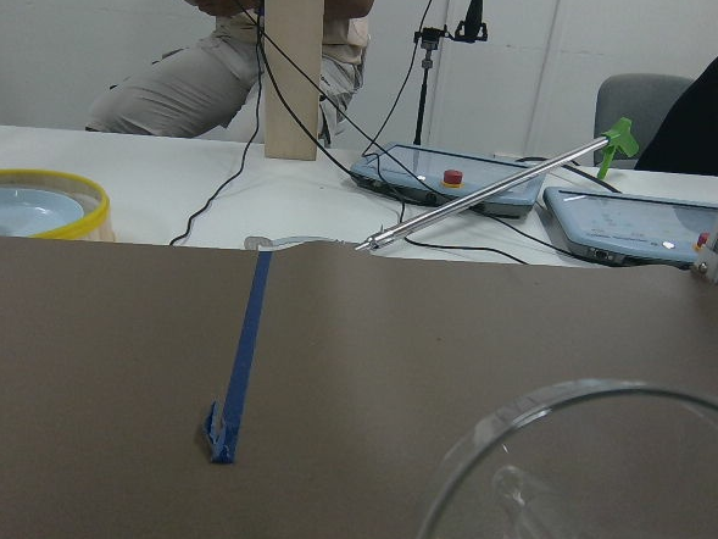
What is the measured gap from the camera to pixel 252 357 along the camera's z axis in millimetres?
334

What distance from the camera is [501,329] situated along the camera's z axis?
38.1 centimetres

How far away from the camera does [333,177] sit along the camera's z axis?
3.166 ft

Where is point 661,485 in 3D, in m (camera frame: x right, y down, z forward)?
(0.134, 0.096, 0.246)

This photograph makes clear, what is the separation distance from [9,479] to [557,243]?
27.78 inches

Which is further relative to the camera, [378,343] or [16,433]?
[378,343]

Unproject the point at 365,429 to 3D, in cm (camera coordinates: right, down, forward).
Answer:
(0.3, 8.2, 28.8)

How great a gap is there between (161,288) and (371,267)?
15.6 centimetres

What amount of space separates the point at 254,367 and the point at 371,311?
9.7 cm

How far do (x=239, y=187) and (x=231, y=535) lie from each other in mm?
716

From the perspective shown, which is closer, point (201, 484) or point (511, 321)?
point (201, 484)

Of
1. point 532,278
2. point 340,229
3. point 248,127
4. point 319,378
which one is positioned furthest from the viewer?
point 248,127

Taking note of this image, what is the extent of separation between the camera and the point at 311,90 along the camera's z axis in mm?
975

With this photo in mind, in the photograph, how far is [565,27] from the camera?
2057 mm

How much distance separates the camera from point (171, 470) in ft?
0.840

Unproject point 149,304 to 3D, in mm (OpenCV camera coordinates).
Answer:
(-139, 23, 376)

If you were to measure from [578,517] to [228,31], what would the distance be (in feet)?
4.435

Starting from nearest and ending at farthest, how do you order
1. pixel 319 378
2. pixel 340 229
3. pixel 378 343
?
pixel 319 378, pixel 378 343, pixel 340 229

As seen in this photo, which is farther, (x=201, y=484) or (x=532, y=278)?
(x=532, y=278)

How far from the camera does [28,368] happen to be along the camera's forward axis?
1.020ft

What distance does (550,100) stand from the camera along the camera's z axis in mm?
2182

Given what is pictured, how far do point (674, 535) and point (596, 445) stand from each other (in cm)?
4.6

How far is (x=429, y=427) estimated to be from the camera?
0.293 meters
